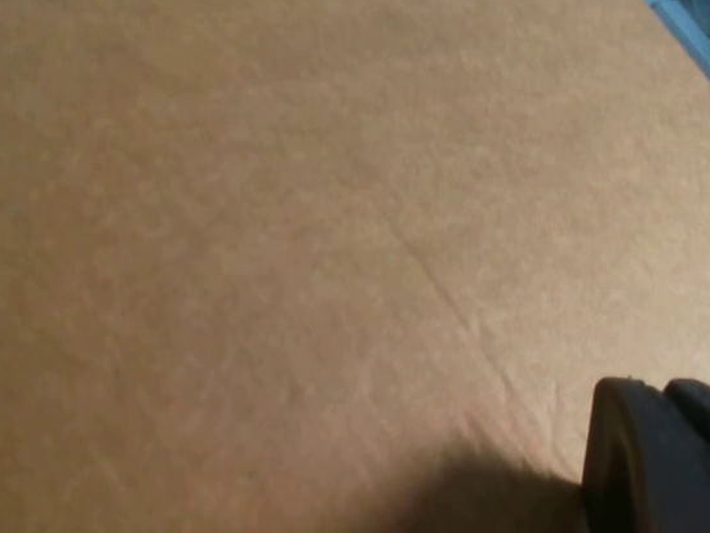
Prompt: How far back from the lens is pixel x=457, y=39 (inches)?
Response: The camera is 7.2 inches from pixel x=457, y=39.

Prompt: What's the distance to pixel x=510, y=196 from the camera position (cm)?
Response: It's roughly 16.1 centimeters from the lens.

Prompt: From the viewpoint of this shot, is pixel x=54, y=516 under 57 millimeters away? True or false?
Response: false

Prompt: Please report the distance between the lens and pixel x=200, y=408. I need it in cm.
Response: It's 10.9 centimeters away.

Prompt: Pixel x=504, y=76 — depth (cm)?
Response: The camera is 18.3 centimeters from pixel x=504, y=76.

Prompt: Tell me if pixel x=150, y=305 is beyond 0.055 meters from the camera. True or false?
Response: true

